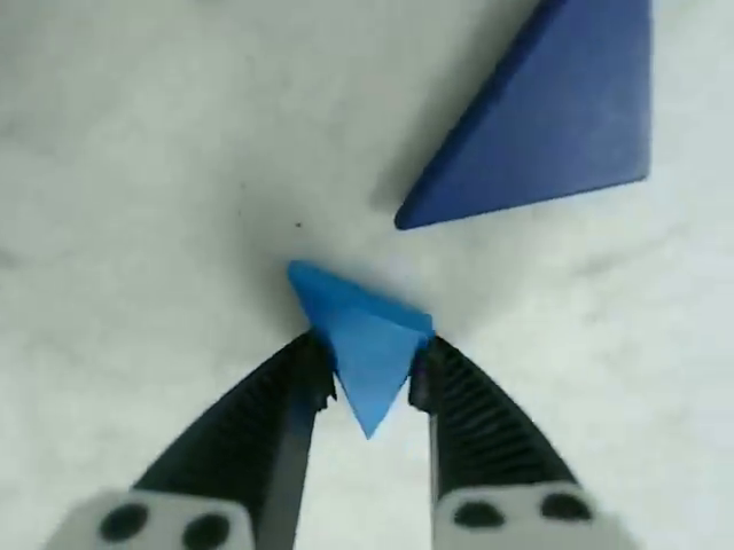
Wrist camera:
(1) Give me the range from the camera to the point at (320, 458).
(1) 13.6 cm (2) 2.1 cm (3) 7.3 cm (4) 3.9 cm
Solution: 1
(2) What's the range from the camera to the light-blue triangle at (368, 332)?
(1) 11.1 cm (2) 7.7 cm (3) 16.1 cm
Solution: 1
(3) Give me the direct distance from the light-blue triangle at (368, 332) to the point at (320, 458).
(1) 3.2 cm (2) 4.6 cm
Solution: 2
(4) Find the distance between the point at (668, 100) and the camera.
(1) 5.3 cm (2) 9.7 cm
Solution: 2
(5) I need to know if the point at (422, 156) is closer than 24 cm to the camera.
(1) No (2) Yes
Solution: 2
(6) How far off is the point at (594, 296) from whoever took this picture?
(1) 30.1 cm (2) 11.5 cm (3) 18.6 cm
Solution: 2
